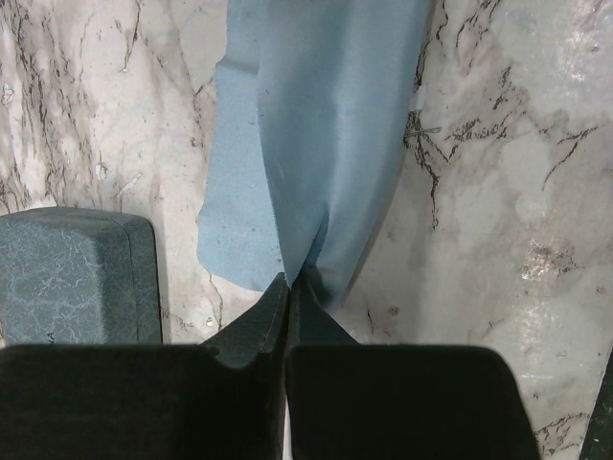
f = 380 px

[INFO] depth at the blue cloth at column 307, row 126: 13.1 centimeters
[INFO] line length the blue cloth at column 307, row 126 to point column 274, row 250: 5.1 centimeters
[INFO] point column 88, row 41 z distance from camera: 16.6 centimeters
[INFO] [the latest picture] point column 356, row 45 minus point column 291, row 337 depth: 3.6 centimeters
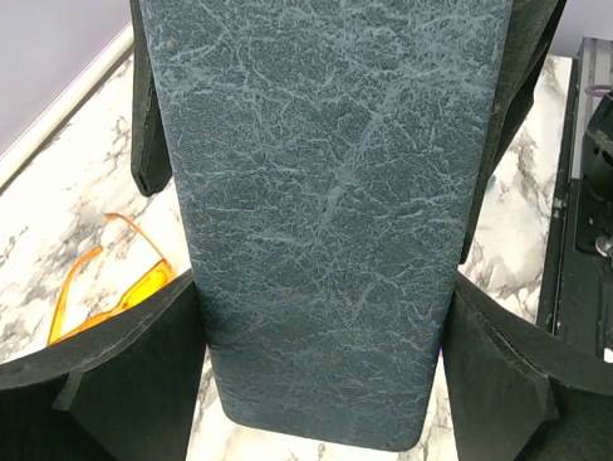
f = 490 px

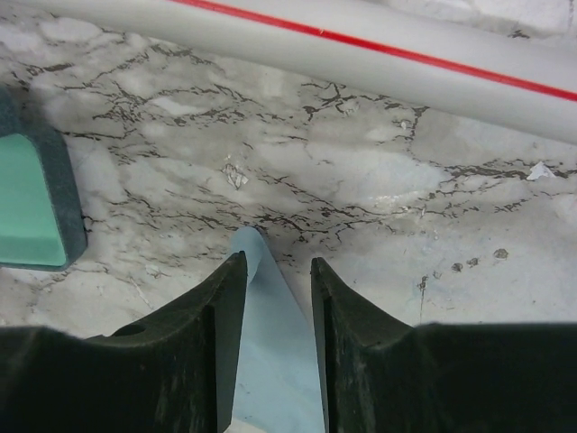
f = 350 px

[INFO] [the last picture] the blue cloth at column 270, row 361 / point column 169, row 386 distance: 14.4 centimeters
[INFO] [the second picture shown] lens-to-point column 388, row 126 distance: 9.5 centimeters
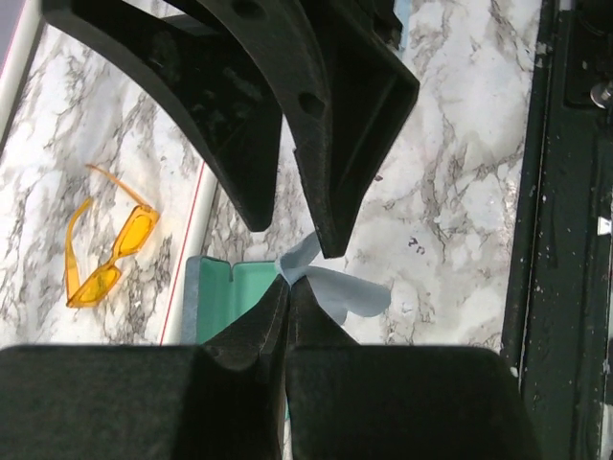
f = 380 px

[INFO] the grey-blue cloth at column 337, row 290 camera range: 16.7 centimeters
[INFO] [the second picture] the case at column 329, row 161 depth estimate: 10.1 centimeters
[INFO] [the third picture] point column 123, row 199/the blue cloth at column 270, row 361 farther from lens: The blue cloth at column 270, row 361
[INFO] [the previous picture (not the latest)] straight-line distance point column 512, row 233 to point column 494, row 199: 1.8 centimeters
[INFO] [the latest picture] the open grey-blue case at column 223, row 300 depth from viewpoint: 39.3 centimeters
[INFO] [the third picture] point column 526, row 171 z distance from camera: 13.9 centimeters
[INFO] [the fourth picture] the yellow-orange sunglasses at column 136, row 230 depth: 44.7 centimeters
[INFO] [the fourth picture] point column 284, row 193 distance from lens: 43.1 centimeters
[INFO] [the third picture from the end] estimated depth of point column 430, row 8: 8.1 centimeters
